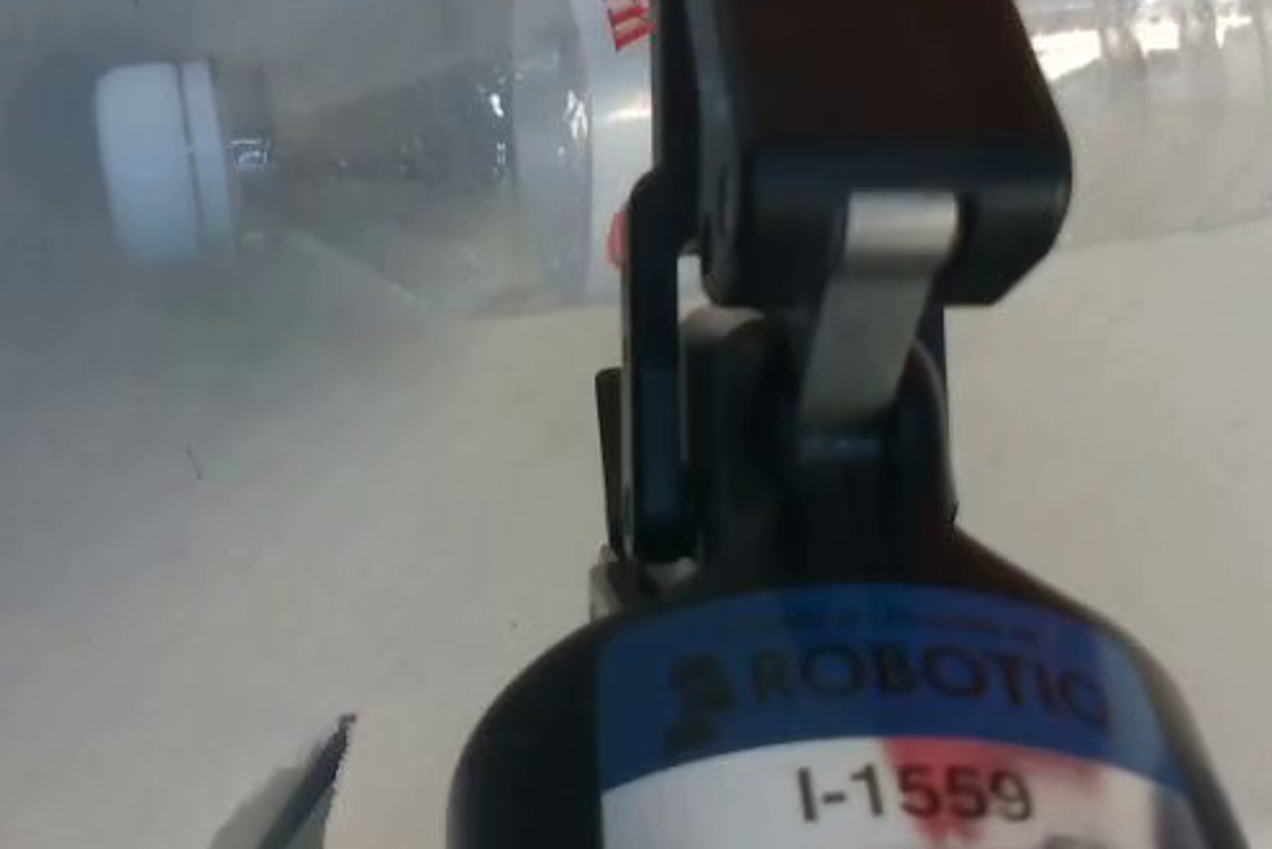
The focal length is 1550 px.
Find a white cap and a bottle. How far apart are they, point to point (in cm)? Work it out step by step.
White cap: at (165, 157), depth: about 24.3 cm
Bottle: at (455, 142), depth: about 24.4 cm
Gap in the image plane: about 4.5 cm
Depth gap = 24.4 - 24.3 = 0.1 cm
Straight-line distance = sqrt(gap in the image plane^2 + depth gap^2) = sqrt(4.5^2 + 0.1^2) = 4.5 cm
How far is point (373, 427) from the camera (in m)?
0.349
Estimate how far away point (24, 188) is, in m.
0.288
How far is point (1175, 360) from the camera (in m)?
0.399
